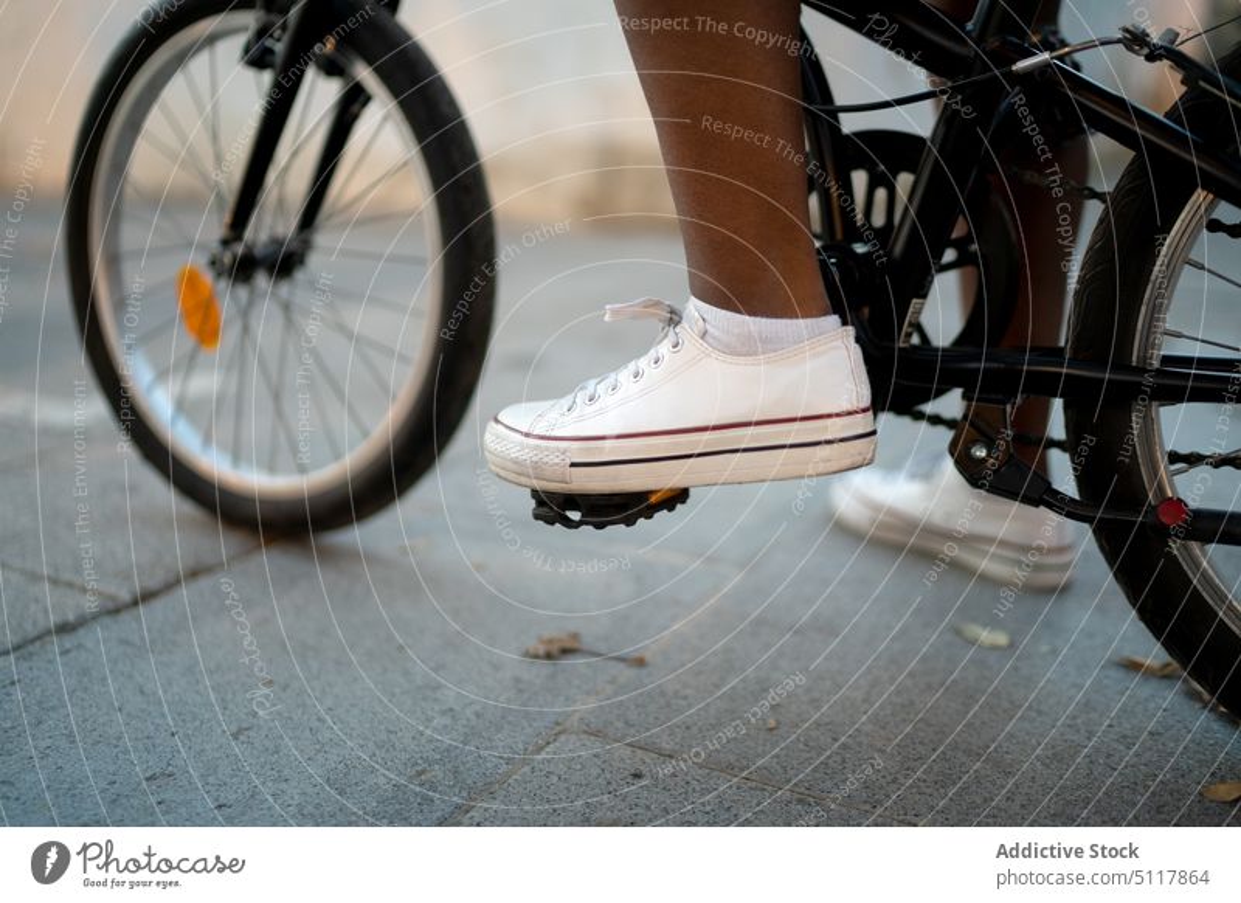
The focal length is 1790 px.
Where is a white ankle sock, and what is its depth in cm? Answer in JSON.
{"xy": [757, 329], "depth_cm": 116.5}
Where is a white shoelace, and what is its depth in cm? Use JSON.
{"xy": [636, 363], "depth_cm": 120.0}
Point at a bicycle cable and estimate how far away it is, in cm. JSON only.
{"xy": [970, 81], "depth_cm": 115.4}
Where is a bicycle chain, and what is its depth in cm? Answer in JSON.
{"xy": [1016, 436], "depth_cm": 119.4}
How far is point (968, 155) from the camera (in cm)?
117.3
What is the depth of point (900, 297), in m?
1.206
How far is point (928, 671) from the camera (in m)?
1.338
